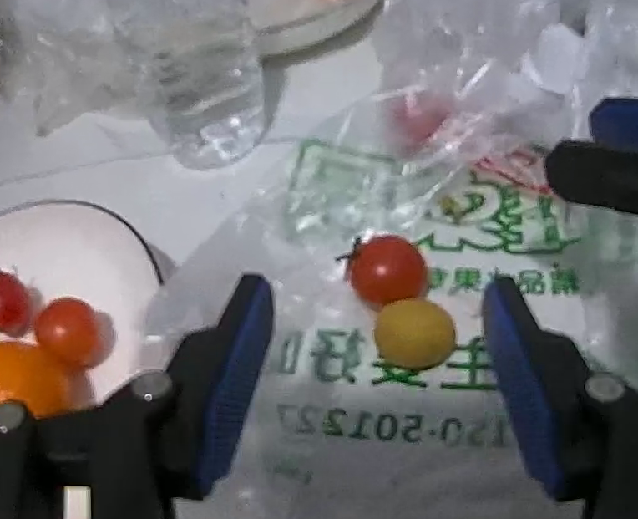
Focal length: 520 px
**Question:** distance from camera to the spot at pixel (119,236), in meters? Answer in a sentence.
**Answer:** Seen from the camera, the spot at pixel (119,236) lies at a depth of 0.200 meters.

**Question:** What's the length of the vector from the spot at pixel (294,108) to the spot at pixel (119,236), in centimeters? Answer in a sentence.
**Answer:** The segment joining the spot at pixel (294,108) and the spot at pixel (119,236) has a length of 13.9 centimeters.

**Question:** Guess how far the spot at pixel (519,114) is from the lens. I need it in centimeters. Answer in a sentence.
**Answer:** The distance between the lens and the spot at pixel (519,114) is 18.2 centimeters.

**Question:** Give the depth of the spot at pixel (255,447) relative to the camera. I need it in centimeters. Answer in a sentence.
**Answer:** The estimated depth of the spot at pixel (255,447) from the camera is 16.5 centimeters.

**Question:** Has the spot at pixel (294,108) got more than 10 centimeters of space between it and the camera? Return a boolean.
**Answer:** true

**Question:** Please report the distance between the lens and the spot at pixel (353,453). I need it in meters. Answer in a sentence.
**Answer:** The camera sees the spot at pixel (353,453) at a depth of 0.160 meters.

